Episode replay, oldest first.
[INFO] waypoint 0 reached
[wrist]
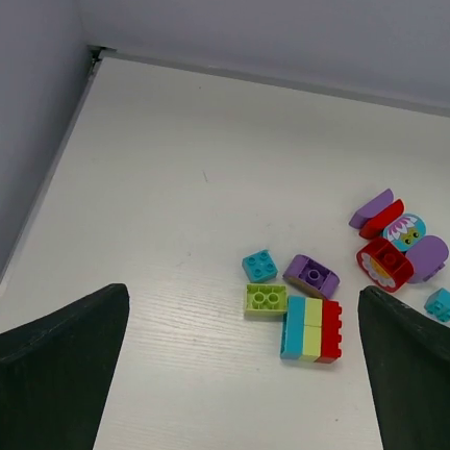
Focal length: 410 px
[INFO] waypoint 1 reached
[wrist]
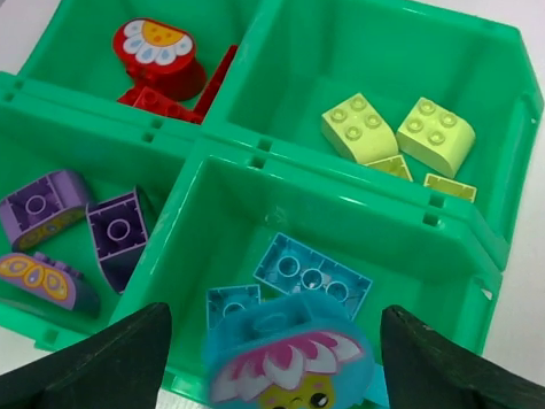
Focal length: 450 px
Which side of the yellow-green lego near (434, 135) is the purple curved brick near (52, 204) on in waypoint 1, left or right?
left

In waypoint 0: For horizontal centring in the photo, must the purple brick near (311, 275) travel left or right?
left

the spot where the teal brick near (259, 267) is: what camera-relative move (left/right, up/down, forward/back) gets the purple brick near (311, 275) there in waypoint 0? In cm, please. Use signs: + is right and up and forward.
[-6.2, 1.0, -1.0]

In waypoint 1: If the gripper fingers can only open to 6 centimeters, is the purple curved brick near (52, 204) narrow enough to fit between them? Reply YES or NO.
YES.

